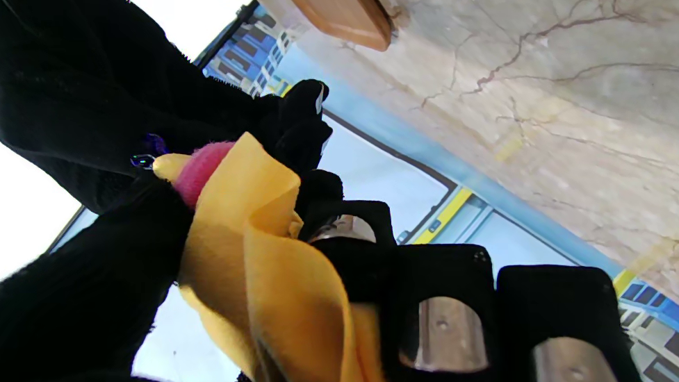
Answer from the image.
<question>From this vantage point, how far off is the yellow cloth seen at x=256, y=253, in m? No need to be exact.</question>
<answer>~0.08 m</answer>
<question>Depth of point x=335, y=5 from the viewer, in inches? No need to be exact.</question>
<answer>~16 in</answer>
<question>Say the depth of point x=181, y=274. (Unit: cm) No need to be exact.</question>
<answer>~9 cm</answer>
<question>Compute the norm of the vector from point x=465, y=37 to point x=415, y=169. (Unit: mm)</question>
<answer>~346 mm</answer>
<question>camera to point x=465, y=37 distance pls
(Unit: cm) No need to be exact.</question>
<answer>~26 cm</answer>
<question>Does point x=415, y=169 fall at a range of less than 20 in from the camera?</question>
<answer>No</answer>
